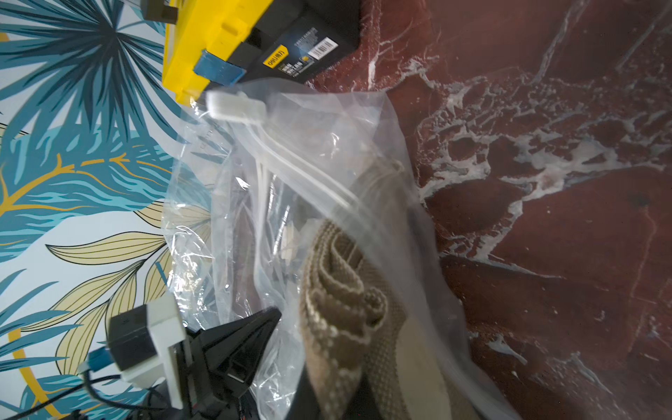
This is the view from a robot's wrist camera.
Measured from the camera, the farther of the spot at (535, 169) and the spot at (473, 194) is the spot at (473, 194).
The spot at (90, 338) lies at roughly 565 millimetres from the camera.
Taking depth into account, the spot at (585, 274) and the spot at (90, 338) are 886 millimetres apart.
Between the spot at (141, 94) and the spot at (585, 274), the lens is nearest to the spot at (585, 274).
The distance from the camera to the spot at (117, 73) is 529 millimetres.
